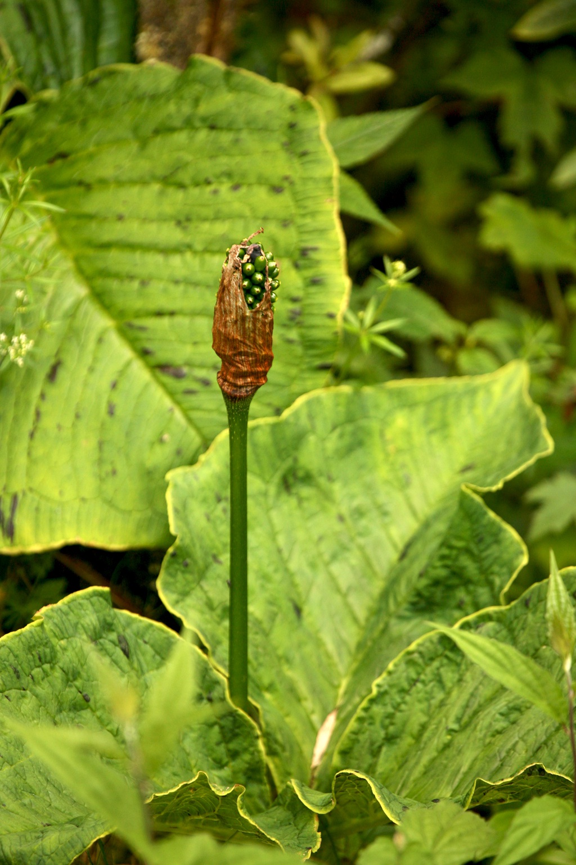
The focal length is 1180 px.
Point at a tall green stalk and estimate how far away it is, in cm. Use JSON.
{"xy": [237, 550], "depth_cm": 59.8}
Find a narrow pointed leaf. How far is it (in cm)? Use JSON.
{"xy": [513, 670], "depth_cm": 53.1}
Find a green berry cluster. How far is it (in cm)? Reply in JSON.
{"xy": [258, 275], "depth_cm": 54.0}
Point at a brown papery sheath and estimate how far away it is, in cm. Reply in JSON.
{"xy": [242, 331], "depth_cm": 55.7}
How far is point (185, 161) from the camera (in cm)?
79.7
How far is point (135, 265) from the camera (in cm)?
78.8
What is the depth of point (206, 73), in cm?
80.5
